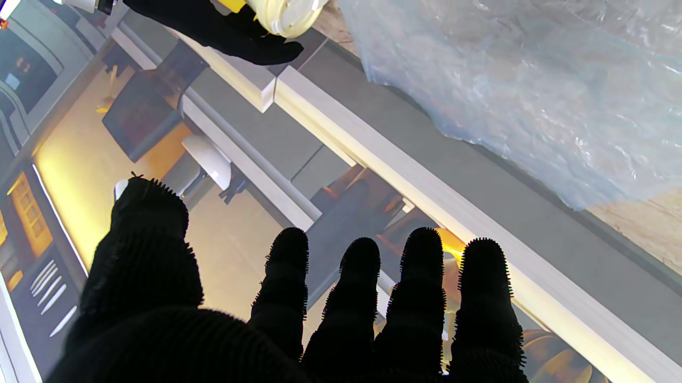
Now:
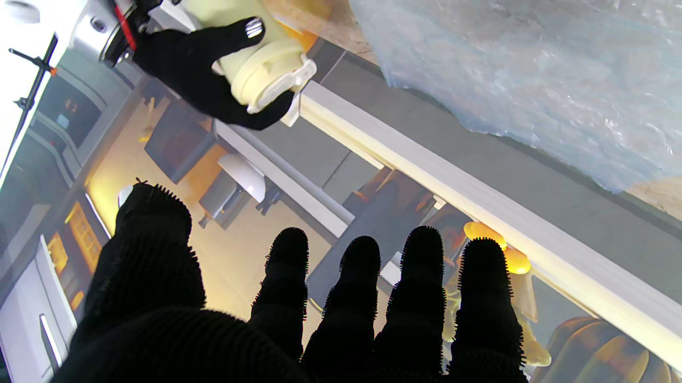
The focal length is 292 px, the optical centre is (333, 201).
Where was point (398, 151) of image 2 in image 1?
[372, 150]
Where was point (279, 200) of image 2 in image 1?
[245, 189]
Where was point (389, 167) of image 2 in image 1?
[361, 165]
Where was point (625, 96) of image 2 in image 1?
[598, 115]
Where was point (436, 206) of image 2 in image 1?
[404, 209]
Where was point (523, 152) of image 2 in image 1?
[494, 162]
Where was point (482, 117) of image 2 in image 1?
[458, 123]
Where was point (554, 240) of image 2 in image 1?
[516, 252]
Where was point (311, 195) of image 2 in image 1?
[279, 187]
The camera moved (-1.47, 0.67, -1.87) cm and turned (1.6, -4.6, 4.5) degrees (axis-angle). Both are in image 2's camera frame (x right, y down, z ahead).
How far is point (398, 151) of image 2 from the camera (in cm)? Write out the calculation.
In image 1: (372, 150)
Lens distortion: small
With the camera's turn undone = (372, 150) rotated by (-1.6, 4.6, -4.5) degrees = (392, 154)
Disparity in x = 392 - 398 = -6 px, too small to triangulate
Depth ~ 47.7 cm
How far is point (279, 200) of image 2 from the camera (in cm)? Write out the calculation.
In image 1: (245, 189)
Lens distortion: small
With the camera's turn undone = (245, 189) rotated by (-1.6, 4.6, -4.5) degrees = (270, 203)
Disparity in x = 270 - 279 = -9 px, too small to triangulate
Depth ~ 53.8 cm
